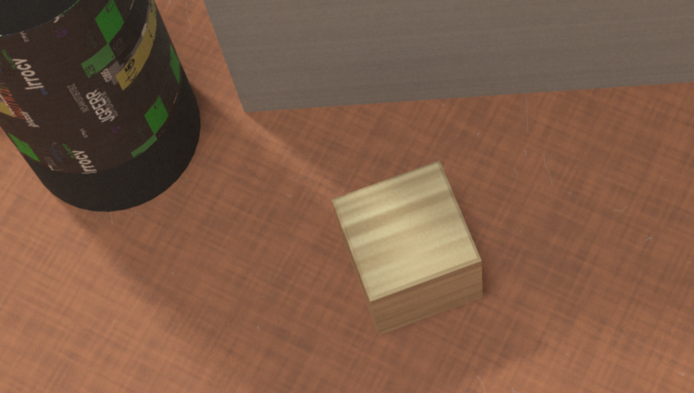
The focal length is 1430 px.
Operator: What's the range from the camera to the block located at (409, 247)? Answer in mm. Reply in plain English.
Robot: Approximately 536 millimeters.
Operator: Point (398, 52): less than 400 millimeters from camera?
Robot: no
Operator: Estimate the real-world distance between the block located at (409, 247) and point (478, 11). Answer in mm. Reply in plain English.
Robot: Straight line: 93 millimeters.
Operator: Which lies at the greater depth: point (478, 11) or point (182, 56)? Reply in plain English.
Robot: That's point (182, 56).
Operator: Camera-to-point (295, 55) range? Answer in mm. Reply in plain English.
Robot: Point (295, 55) sits about 570 millimeters away.
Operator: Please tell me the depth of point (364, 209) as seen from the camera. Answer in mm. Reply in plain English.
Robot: Estimated at 544 millimeters.
